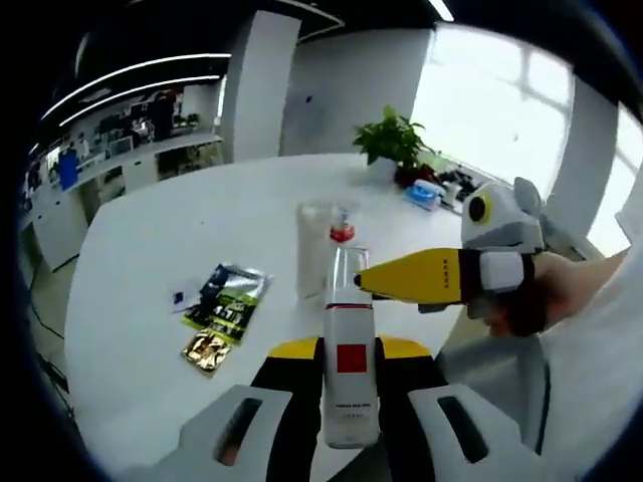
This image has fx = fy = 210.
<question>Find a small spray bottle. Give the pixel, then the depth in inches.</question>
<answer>(343, 229), 11.9 inches</answer>
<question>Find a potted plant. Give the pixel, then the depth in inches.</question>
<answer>(392, 141), 33.6 inches</answer>
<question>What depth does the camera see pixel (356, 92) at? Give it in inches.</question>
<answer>85.2 inches</answer>
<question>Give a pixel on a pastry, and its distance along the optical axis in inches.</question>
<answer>not visible</answer>
